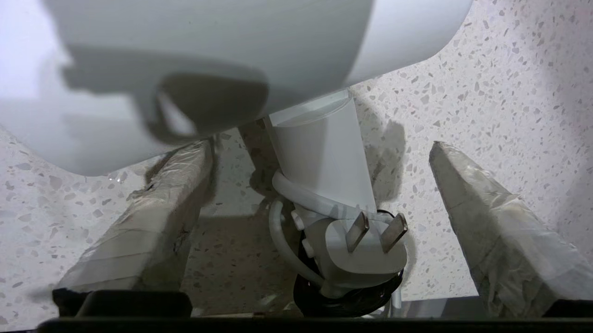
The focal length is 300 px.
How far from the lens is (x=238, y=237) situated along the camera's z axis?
16.5cm

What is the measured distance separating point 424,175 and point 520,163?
78 millimetres

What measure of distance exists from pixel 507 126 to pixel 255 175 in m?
0.164

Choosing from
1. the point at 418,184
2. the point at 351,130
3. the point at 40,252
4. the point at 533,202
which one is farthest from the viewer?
the point at 533,202

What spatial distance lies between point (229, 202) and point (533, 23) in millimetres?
202

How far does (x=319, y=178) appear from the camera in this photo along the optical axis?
118mm

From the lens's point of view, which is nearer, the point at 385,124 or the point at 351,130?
the point at 351,130

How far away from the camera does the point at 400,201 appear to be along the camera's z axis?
18.7 centimetres

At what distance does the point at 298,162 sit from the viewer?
0.385 feet

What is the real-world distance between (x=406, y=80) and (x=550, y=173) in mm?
145

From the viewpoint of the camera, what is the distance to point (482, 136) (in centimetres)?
18.7

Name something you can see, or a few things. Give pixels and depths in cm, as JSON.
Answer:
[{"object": "white plug", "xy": [366, 249], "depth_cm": 11.8}]

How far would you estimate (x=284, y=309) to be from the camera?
0.186m

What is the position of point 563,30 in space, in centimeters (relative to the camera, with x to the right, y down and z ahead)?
(16.1, -8.3, 17.9)

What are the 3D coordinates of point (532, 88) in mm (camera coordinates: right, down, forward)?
(149, -50, 186)

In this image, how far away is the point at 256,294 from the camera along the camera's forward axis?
179 millimetres

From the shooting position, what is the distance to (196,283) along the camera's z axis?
168 millimetres

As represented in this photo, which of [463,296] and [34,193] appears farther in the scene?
[463,296]
